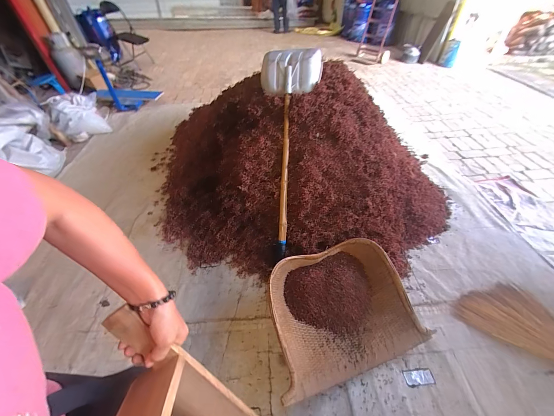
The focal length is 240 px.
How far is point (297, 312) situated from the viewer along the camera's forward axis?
1141mm

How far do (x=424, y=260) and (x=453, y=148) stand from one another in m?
1.21

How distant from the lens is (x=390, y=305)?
1.14 metres

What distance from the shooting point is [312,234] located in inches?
53.31

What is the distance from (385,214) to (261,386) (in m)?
1.06

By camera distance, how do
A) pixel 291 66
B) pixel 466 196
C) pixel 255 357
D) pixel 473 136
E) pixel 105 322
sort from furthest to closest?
1. pixel 473 136
2. pixel 466 196
3. pixel 291 66
4. pixel 255 357
5. pixel 105 322

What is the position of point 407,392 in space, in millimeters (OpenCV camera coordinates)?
(524, 743, 965)

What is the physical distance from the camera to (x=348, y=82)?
1.33m

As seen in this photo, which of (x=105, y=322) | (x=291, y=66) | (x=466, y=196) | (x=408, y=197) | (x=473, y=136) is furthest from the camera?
(x=473, y=136)

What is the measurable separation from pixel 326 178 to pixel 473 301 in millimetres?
946

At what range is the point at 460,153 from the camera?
194.5cm

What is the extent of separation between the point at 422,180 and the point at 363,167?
0.51 meters

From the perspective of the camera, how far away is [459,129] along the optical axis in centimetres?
215.3

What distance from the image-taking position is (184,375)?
41.4cm

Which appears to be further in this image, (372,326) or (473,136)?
(473,136)

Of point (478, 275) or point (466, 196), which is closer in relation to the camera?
point (478, 275)

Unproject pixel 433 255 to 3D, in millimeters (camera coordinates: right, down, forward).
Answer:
(893, 267, 1366)

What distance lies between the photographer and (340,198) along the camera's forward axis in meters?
1.36

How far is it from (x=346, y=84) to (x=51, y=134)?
2456mm

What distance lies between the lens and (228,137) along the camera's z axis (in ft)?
4.76

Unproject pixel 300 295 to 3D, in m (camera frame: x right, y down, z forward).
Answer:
(0.113, 0.422, 1.156)

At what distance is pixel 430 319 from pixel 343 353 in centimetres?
47.1

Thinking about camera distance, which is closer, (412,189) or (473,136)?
(412,189)
